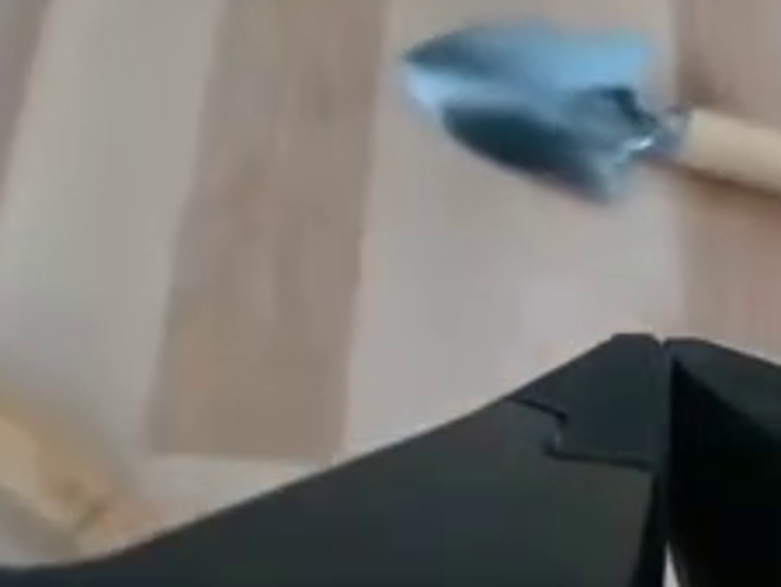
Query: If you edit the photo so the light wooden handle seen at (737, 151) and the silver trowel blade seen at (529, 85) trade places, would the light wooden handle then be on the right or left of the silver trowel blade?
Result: left
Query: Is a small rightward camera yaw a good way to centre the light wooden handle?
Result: yes
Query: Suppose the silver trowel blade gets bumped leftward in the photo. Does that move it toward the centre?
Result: yes
